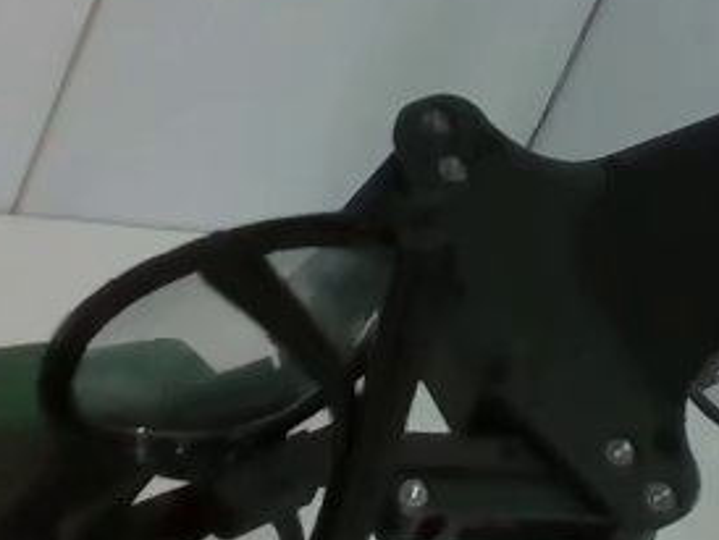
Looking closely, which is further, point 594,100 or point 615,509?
point 594,100

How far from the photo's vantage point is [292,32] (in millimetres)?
705

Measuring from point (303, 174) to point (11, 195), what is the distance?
0.590 feet

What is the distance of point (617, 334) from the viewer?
277mm

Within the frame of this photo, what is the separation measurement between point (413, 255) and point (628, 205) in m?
0.046

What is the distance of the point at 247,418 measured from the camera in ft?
0.908

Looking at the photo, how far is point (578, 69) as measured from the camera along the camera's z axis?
913 mm

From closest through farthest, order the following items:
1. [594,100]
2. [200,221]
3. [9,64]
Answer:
[9,64] → [200,221] → [594,100]

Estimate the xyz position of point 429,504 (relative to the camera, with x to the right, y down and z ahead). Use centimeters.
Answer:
(1.1, 3.9, 26.0)

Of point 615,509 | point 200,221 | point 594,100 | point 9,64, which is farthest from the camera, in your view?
point 594,100

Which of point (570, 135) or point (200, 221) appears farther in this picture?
point (570, 135)

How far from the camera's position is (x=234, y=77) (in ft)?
2.259

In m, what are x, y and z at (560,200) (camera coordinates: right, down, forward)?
(0.035, -0.012, 0.281)

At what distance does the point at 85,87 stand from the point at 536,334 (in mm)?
382

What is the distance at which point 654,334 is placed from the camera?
279 millimetres

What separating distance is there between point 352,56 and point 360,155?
0.062 m

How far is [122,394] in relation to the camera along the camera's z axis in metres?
0.268

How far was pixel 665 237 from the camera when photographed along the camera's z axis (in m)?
0.286

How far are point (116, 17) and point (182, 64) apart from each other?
4.7 cm

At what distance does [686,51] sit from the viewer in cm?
88.1

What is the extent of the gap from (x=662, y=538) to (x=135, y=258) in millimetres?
236

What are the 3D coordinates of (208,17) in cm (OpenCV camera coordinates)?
(-6.0, -10.2, 65.6)

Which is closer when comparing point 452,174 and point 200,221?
point 452,174
